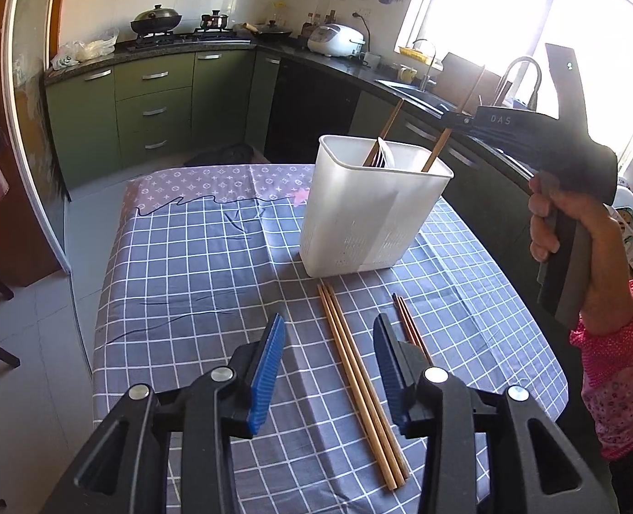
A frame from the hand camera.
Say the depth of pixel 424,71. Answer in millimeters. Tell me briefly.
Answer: Depth: 1243 mm.
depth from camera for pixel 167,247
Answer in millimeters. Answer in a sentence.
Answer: It's about 325 mm away.
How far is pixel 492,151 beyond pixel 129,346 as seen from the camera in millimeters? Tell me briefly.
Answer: 507 mm, approximately.
